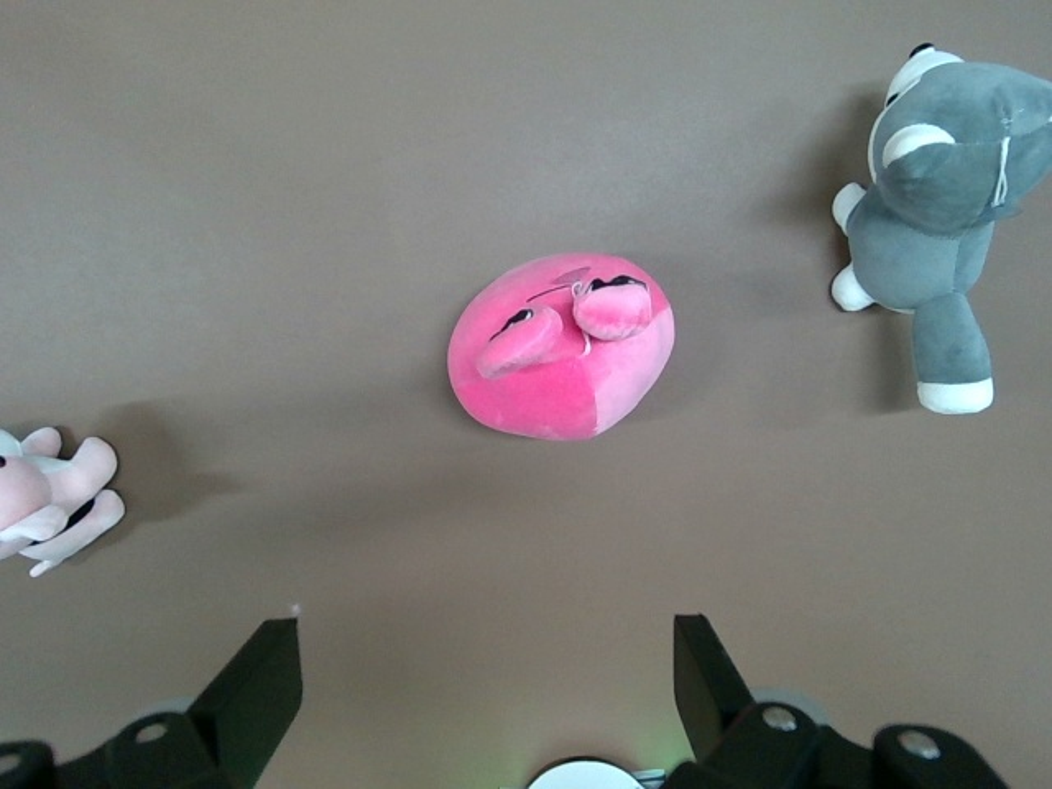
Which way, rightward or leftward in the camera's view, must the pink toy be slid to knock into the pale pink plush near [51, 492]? leftward
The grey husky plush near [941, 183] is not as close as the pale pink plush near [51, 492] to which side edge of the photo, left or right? left
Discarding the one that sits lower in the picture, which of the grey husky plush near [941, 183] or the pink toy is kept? the grey husky plush
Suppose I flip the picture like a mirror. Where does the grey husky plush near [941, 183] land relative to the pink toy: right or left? left
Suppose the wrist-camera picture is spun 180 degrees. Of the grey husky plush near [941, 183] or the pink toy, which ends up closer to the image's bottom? the grey husky plush
